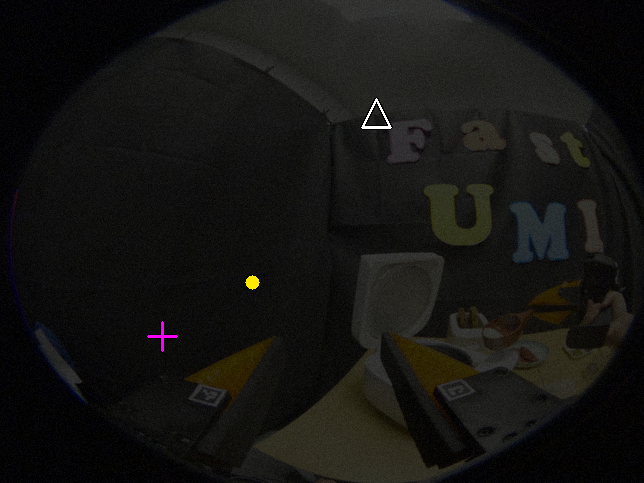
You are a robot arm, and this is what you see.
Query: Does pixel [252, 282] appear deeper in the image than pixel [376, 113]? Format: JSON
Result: {"result": false}
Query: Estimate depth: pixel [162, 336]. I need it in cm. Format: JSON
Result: {"result_cm": 44.1}
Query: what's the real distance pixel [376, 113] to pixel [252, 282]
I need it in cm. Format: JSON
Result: {"result_cm": 316.2}
